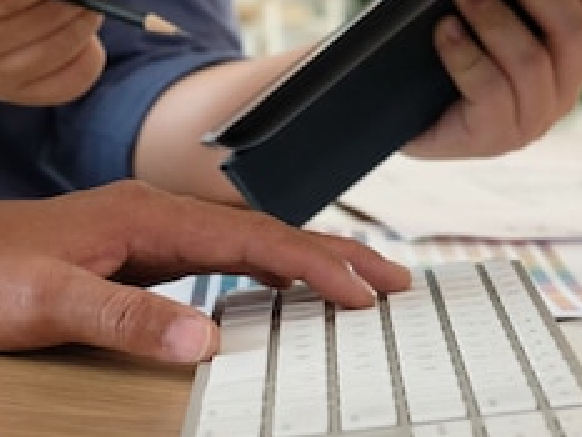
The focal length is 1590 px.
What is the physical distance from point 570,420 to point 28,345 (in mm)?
260

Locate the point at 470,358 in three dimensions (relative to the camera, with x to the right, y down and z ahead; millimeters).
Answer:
(60, 47, 545)

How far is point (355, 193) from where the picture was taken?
1.09m

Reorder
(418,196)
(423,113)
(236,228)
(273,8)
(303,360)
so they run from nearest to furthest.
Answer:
(303,360), (236,228), (423,113), (418,196), (273,8)

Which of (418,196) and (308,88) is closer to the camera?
(308,88)

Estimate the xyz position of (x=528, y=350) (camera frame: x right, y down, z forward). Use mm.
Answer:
(80, 45, 549)

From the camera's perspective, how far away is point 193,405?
529 millimetres

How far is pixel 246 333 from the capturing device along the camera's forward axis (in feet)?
2.07

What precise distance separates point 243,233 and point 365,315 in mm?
74

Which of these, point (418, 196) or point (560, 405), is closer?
point (560, 405)

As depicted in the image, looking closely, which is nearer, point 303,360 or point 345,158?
point 303,360

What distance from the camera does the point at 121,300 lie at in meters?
0.62

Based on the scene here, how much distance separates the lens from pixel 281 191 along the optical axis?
740mm

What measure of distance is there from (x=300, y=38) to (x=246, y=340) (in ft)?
16.5

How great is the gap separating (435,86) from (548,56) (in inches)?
3.6

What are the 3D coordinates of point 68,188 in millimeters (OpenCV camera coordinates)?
(-164, -22, 1167)

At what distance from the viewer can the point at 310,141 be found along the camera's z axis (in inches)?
28.9

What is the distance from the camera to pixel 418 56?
32.2 inches

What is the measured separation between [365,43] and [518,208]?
37cm

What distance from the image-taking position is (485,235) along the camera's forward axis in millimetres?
936

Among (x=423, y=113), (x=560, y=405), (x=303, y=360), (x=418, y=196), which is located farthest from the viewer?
(x=418, y=196)

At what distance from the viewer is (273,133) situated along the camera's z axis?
2.33ft

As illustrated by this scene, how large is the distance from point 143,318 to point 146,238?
0.28ft
